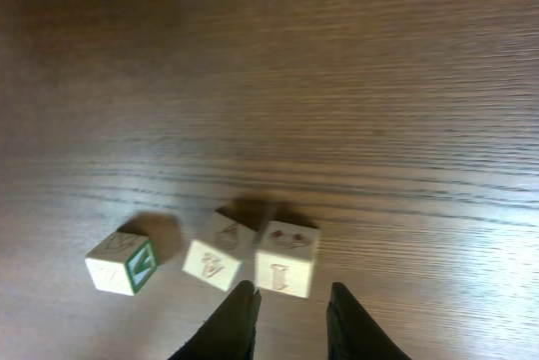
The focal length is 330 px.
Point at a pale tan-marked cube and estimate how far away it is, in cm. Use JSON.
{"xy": [220, 248], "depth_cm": 18.3}
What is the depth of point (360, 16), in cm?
14.2
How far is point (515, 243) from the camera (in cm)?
17.2
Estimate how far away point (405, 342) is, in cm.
22.3
